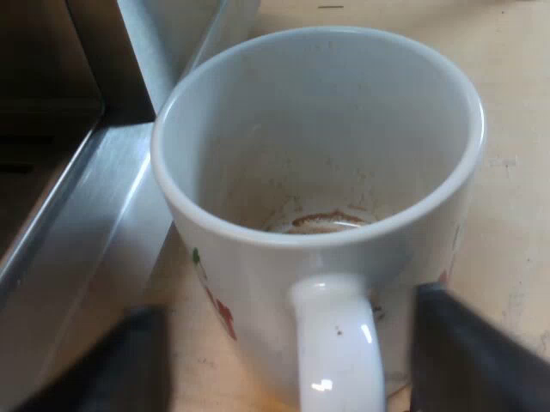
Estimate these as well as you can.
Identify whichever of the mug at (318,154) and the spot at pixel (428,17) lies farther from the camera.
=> spot at pixel (428,17)
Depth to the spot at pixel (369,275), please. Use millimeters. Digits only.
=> 119
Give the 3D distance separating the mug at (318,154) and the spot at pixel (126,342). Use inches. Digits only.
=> 4.2
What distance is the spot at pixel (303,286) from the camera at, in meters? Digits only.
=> 0.118
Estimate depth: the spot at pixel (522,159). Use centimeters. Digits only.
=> 24.5
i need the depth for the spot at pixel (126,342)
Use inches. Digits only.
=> 4.0
